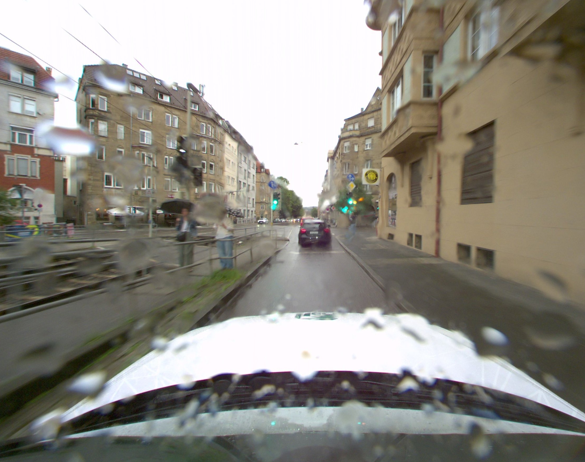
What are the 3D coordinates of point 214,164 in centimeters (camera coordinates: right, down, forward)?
(-1361, -1167, 4584)

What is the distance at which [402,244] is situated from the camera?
39.2 ft

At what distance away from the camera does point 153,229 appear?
36909 mm

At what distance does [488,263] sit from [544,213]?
2303mm

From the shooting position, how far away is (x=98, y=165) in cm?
3575

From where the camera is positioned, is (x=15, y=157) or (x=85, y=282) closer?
(x=85, y=282)

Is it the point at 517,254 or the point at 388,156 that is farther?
the point at 388,156

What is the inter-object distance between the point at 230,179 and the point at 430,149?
171ft

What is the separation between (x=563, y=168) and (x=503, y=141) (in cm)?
168

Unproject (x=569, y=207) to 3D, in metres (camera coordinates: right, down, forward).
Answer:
(4.63, -0.39, 3.86)

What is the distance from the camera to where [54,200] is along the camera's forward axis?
110 feet

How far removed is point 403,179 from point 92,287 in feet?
39.0

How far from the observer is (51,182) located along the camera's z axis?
33.0 m

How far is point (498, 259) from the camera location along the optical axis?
5562mm

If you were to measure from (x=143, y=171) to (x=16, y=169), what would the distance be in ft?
39.8

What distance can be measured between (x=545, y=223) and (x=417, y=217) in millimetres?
5913

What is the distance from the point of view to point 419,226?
9958 millimetres

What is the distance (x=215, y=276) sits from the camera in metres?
5.94

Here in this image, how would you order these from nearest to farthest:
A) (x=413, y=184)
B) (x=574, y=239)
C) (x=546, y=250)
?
(x=574, y=239)
(x=546, y=250)
(x=413, y=184)

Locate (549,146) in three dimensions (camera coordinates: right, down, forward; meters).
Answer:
(4.70, -1.52, 4.18)

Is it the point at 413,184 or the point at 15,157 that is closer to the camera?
the point at 413,184

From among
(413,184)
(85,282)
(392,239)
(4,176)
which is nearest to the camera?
(85,282)

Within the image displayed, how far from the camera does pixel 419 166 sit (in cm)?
1021
